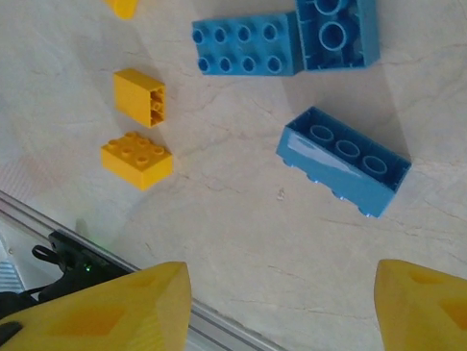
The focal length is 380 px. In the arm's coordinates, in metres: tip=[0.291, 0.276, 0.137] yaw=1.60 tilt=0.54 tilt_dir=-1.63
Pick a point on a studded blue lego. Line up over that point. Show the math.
Studded blue lego: pixel (258, 44)
Going straight down, the gripper lands at: (405, 119)
Gap right in the image ≈ -0.074 m
Gap up in the image ≈ 0.035 m
Image right, in the arm's axes = (cos(yaw), sin(yaw)) = (cos(1.60), sin(1.60)) = (-0.029, 1.000)
Image up, in the arm's axes = (-sin(yaw), cos(yaw)) = (-1.000, -0.029)
Move = gap right · image right + gap up · image up = -0.074 · (-0.029, 1.000) + 0.035 · (-1.000, -0.029) = (-0.033, -0.075) m
Target = tip + move = (0.291, 0.276) + (-0.033, -0.075) = (0.258, 0.201) m
Distance to move = √((-0.033)² + (-0.075)²) = 0.082 m
Already lined up (within 0.02 m)? 0.082 ≥ 0.02, so no
